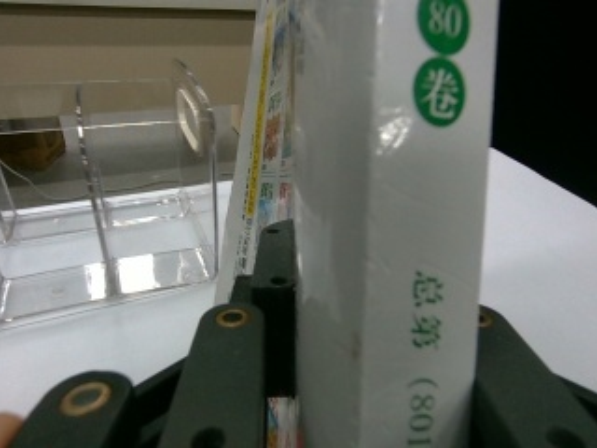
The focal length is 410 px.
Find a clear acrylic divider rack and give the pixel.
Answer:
(62, 204)

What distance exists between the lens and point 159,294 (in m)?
0.315

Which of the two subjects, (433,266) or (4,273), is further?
(4,273)

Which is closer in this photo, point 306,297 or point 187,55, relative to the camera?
point 306,297

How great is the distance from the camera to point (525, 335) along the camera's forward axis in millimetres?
316

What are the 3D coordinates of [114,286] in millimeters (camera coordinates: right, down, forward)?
(-145, 49, 317)

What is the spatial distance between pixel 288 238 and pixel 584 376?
29.2 cm

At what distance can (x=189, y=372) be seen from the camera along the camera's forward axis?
0.061 meters

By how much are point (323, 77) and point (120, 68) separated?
61.40 inches

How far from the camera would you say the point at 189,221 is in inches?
15.64

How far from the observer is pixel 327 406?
0.063m

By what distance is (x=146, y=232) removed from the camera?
14.84 inches

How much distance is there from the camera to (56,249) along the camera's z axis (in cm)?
34.6

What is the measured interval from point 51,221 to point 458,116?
41.1cm

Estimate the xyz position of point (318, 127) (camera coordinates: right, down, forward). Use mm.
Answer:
(3, -15, 64)

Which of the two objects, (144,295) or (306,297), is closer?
(306,297)

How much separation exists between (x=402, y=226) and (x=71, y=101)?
37.5 centimetres

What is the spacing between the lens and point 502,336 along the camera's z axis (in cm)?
7.2
